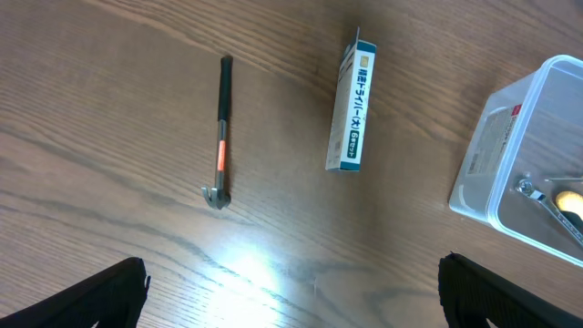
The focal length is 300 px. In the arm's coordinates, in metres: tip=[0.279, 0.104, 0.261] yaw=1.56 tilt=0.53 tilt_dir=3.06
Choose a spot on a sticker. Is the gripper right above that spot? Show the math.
Sticker: pixel (501, 121)
Spot straight below the gripper: (282, 208)
Gap right in the image ≈ 0.242 m
Gap up in the image ≈ 0.103 m
Image right, in the arm's axes = (cos(yaw), sin(yaw)) = (cos(1.56), sin(1.56)) = (0.011, 1.000)
Image up, in the arm's axes = (-sin(yaw), cos(yaw)) = (-1.000, 0.011)
Move = gap right * image right + gap up * image up = 0.242 * (0.011, 1.000) + 0.103 * (-1.000, 0.011) = (-0.100, 0.243) m
New position = tip + move = (0.279, 0.104) + (-0.100, 0.243) = (0.179, 0.347) m
Length of the move = sqrt((-0.100)^2 + 0.243^2) = 0.263 m
Lined up (within 0.02 m)? 0.263 >= 0.02, so no
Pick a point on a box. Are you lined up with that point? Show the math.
Box: pixel (355, 73)
Spot straight below the gripper: (282, 208)
Gap right in the image ≈ 0.071 m
Gap up in the image ≈ 0.143 m
Image right, in the arm's axes = (cos(yaw), sin(yaw)) = (cos(1.56), sin(1.56)) = (0.011, 1.000)
Image up, in the arm's axes = (-sin(yaw), cos(yaw)) = (-1.000, 0.011)
Move = gap right * image right + gap up * image up = 0.071 * (0.011, 1.000) + 0.143 * (-1.000, 0.011) = (-0.142, 0.073) m
New position = tip + move = (0.279, 0.104) + (-0.142, 0.073) = (0.137, 0.177) m
Length of the move = sqrt((-0.142)^2 + 0.073^2) = 0.160 m
Lined up (within 0.02 m)? 0.160 >= 0.02, so no
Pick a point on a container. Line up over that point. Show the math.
Container: pixel (515, 150)
Spot straight below the gripper: (282, 208)
Gap right in the image ≈ 0.222 m
Gap up in the image ≈ 0.064 m
Image right, in the arm's axes = (cos(yaw), sin(yaw)) = (cos(1.56), sin(1.56)) = (0.011, 1.000)
Image up, in the arm's axes = (-sin(yaw), cos(yaw)) = (-1.000, 0.011)
Move = gap right * image right + gap up * image up = 0.222 * (0.011, 1.000) + 0.064 * (-1.000, 0.011) = (-0.062, 0.223) m
New position = tip + move = (0.279, 0.104) + (-0.062, 0.223) = (0.217, 0.327) m
Length of the move = sqrt((-0.062)^2 + 0.223^2) = 0.231 m
Lined up before the move (within 0.02 m)? 0.231 >= 0.02, so no
